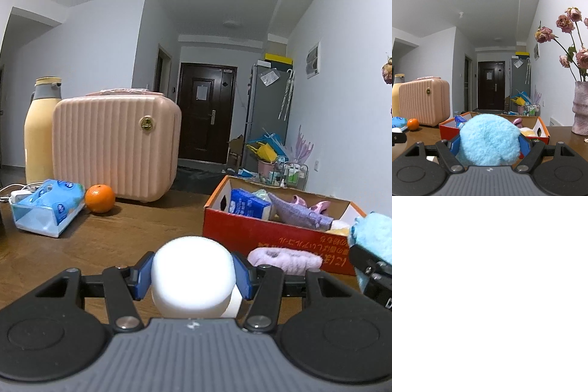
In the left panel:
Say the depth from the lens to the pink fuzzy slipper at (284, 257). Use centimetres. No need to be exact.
25 cm.

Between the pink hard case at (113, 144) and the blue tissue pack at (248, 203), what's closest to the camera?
The blue tissue pack.

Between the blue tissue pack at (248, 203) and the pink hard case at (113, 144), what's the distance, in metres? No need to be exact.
0.30 m.

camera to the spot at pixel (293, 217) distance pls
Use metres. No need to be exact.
0.41 m.

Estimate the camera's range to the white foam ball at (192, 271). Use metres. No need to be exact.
0.12 m.

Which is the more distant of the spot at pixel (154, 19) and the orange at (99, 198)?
The spot at pixel (154, 19).

